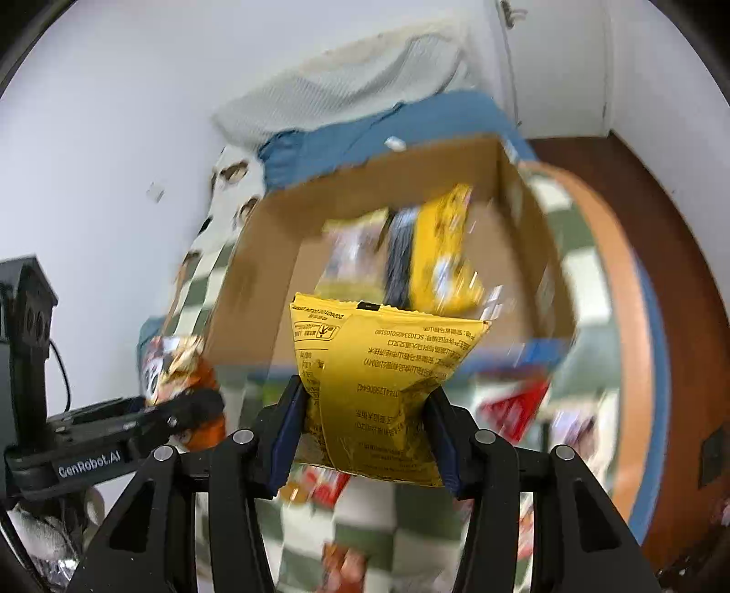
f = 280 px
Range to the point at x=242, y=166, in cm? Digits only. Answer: 119.4
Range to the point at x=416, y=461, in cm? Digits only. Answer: 9.8
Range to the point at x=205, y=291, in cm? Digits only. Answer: 48.8
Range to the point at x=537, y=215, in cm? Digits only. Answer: 19.4
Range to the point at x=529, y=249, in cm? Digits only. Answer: 23.0
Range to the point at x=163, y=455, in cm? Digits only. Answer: 6.3
